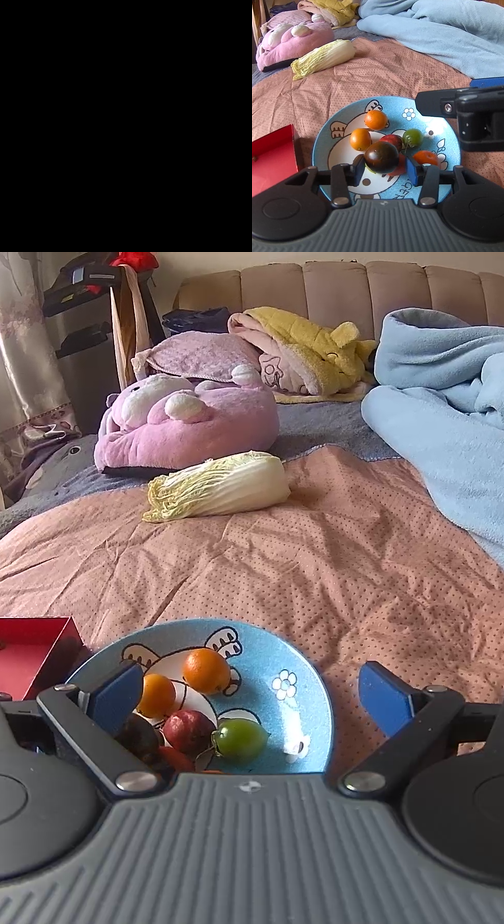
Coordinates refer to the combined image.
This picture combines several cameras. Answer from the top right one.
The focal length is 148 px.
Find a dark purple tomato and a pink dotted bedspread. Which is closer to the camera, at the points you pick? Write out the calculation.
Dark purple tomato: pixel (381, 157), depth ≈ 13.3 cm
Pink dotted bedspread: pixel (382, 76), depth ≈ 34.3 cm
Comparison: 13.3 < 34.3
Closer: dark purple tomato
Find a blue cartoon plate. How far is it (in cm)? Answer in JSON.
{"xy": [327, 137], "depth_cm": 21.0}
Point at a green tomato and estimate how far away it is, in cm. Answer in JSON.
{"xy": [413, 136], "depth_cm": 20.0}
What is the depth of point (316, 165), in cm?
17.0
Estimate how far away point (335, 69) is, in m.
0.386
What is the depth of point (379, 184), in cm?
17.9
